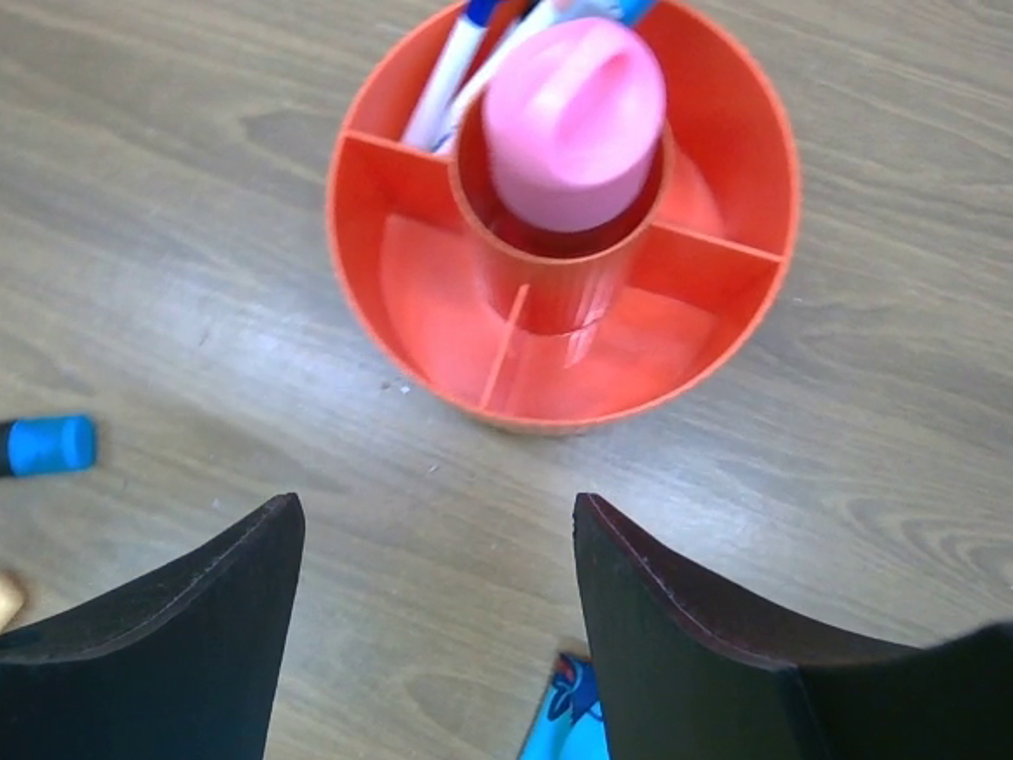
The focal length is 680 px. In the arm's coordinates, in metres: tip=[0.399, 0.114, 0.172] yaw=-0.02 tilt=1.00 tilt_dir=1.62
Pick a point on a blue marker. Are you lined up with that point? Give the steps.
Blue marker: pixel (54, 443)
Where the gripper would land if it went straight down: (483, 508)
Gap right in the image ≈ -0.195 m
Gap up in the image ≈ 0.030 m
Image right, in the arm's axes = (cos(yaw), sin(yaw)) = (cos(-0.02), sin(-0.02)) = (1.000, -0.020)
Image up, in the arm's axes = (-sin(yaw), cos(yaw)) = (0.020, 1.000)
Move = gap right × image right + gap up × image up = -0.195 × (1.000, -0.020) + 0.030 × (0.020, 1.000) = (-0.194, 0.034) m
Target = tip + move = (0.399, 0.114) + (-0.194, 0.034) = (0.205, 0.148) m
Distance to move = √((-0.194)² + 0.034²) = 0.197 m
Lined up (within 0.02 m)? 0.197 ≥ 0.02, so no
